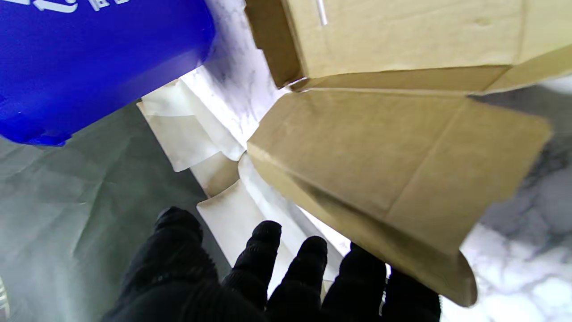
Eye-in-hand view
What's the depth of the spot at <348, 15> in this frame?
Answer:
151 mm or so.
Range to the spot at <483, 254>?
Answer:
Around 167 mm.
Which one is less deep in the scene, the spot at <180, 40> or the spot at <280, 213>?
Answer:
Looks like the spot at <180, 40>.
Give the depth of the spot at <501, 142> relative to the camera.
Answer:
Roughly 75 mm.
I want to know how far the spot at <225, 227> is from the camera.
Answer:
Roughly 654 mm.
